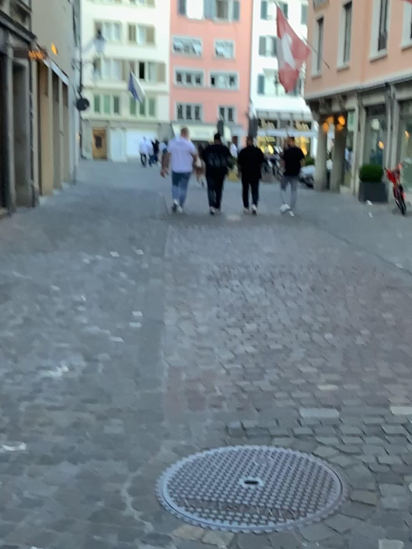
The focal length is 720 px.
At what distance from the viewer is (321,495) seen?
265 cm

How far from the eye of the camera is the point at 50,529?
8.07 ft

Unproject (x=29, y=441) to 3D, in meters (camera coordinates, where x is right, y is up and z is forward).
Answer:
(-0.76, -0.72, 3.21)

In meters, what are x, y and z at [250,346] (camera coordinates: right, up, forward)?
(0.27, -0.44, 4.43)

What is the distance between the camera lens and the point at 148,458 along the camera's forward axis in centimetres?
306

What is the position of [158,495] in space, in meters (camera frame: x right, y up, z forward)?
(-0.17, -0.81, 2.69)

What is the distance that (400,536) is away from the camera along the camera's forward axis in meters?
2.38

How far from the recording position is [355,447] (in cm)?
312

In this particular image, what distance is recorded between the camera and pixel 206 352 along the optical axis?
14.3ft

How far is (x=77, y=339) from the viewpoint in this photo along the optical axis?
450cm

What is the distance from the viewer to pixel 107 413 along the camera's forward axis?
3576 mm

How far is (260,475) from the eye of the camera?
2.83 meters
